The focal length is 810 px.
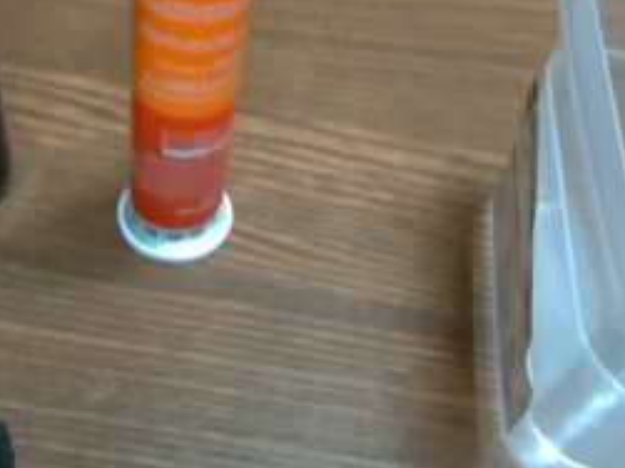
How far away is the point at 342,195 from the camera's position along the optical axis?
0.908ft

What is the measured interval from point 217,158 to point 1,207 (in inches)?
2.97

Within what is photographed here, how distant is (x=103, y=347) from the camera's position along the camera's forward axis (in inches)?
9.13

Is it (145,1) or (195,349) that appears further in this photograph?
(195,349)

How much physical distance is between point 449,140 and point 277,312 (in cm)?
10.1

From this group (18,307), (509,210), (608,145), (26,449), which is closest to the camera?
(608,145)

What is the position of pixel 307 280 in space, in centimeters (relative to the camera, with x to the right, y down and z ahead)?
(-0.1, 1.4, 25.5)

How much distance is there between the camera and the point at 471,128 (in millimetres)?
306

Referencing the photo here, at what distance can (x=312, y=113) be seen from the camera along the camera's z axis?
0.973 feet

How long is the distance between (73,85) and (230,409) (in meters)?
0.13

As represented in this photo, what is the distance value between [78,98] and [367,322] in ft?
0.41

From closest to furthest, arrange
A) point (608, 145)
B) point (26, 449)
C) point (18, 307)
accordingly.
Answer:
point (608, 145) → point (26, 449) → point (18, 307)

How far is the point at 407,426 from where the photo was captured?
231 mm

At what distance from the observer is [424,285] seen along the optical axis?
260mm

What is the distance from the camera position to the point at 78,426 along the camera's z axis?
21.8cm

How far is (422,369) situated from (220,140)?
91 mm

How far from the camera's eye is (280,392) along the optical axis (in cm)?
23.2

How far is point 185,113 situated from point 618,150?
0.10 m

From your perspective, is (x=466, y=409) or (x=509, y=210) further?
(x=509, y=210)

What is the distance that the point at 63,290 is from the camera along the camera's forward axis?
24.0 centimetres

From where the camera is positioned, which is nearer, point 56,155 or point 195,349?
point 195,349

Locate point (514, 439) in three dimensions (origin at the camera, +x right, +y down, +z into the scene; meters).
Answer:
(0.057, 0.057, 0.225)

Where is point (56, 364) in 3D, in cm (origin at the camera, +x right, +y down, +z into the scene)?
(-6.8, 3.4, 22.7)
